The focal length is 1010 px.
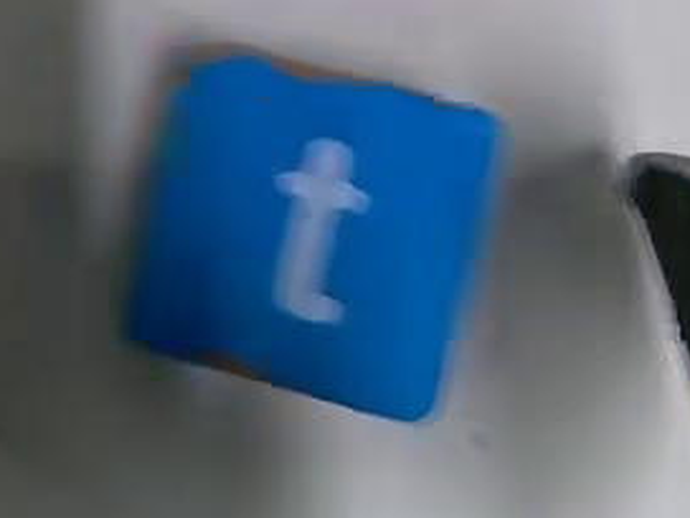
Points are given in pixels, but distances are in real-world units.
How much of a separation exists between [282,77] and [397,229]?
0.060ft

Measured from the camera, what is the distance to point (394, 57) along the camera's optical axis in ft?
0.353

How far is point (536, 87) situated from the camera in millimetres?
110

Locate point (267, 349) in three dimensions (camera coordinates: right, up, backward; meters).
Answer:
(-0.008, -0.008, -0.098)

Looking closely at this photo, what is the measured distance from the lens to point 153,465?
0.101 meters

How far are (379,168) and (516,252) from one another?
2.0 cm

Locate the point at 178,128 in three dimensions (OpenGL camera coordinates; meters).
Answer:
(-0.016, 0.013, -0.097)

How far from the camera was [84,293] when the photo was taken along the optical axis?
100 mm

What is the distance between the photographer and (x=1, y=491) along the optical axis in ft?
0.319

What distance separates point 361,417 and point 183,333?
21 millimetres

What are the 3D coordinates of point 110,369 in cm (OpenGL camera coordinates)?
(-2.4, -1.1, -10.1)

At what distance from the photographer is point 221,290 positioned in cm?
9.7

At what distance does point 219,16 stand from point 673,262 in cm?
5.0

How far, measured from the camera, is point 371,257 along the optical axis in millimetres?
97

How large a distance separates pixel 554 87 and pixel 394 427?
1.56 inches

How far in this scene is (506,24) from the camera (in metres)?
0.110

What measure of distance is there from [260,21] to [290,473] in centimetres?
4.7

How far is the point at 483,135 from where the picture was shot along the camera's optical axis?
9.9cm
